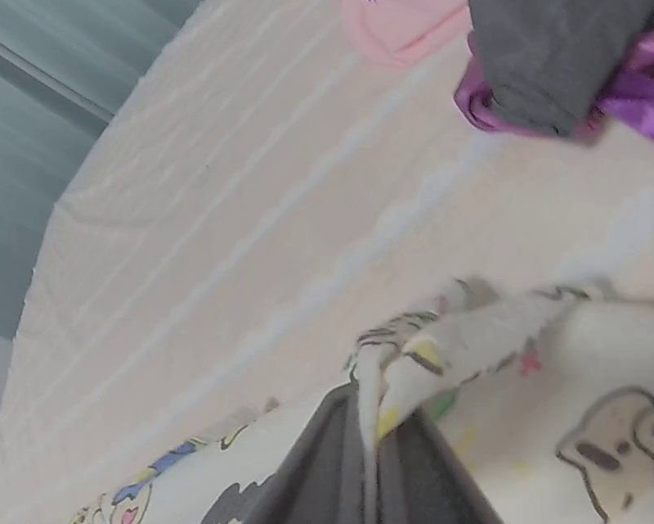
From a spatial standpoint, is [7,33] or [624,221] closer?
[624,221]

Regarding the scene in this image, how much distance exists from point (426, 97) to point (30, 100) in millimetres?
1588

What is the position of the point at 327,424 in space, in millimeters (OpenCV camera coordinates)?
(0, 31, 82)

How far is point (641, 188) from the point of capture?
12.5 cm

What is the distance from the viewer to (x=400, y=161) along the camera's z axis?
21.7cm

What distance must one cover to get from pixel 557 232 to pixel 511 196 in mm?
27

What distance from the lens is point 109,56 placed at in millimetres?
1232

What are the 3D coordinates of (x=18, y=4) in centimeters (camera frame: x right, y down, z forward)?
(-102.3, -76.0, 102.4)

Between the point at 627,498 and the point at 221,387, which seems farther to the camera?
the point at 221,387

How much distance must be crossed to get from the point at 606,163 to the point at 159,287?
0.359 meters

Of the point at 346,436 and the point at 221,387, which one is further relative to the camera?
the point at 221,387

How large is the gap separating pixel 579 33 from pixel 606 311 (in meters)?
0.089

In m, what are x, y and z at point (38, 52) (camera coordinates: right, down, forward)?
(-0.991, -0.645, 1.154)

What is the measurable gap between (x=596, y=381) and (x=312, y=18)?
0.389 metres

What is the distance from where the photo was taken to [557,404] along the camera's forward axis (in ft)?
0.382

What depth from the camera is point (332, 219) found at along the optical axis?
24.0 centimetres

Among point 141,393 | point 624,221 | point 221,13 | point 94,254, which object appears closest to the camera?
point 624,221

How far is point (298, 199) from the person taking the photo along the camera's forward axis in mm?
270

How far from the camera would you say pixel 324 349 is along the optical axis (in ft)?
0.687

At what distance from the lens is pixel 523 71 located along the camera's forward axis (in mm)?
123

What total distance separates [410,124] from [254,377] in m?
0.165

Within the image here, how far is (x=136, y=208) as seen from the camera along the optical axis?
1.756 feet

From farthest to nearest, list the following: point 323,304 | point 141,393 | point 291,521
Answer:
1. point 141,393
2. point 323,304
3. point 291,521
